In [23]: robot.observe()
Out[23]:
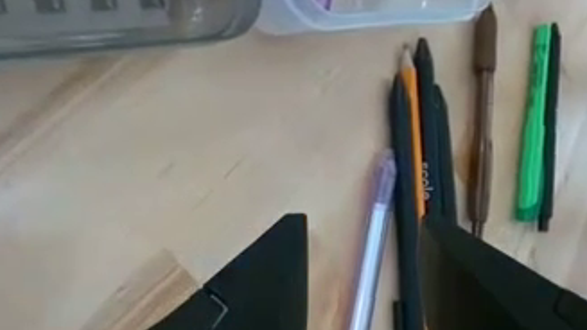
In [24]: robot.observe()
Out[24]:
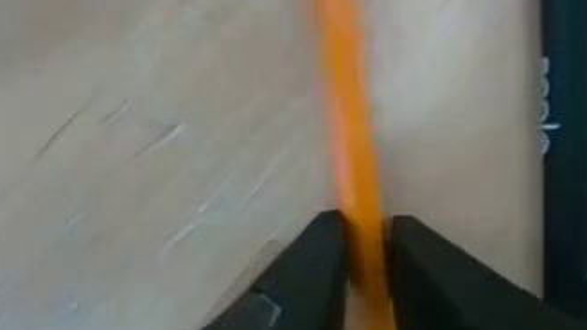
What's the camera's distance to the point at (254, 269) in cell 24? In camera coordinates, the point at (254, 269) in cell 24 has a depth of 9.1cm.
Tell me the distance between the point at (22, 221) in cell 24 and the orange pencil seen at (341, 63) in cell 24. The orange pencil seen at (341, 63) in cell 24 lies at a distance from the point at (22, 221) in cell 24 of about 5.3cm.
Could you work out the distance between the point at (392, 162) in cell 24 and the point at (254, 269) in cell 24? distance from the point at (392, 162) in cell 24 to the point at (254, 269) in cell 24 is roughly 2.7cm
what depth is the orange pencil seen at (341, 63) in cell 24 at The distance from the camera to the orange pencil seen at (341, 63) in cell 24 is 8.4cm.
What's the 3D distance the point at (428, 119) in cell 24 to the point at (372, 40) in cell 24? The 3D distance between the point at (428, 119) in cell 24 and the point at (372, 40) in cell 24 comes to 1.4cm.
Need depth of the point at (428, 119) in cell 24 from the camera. The point at (428, 119) in cell 24 has a depth from the camera of 8.6cm.
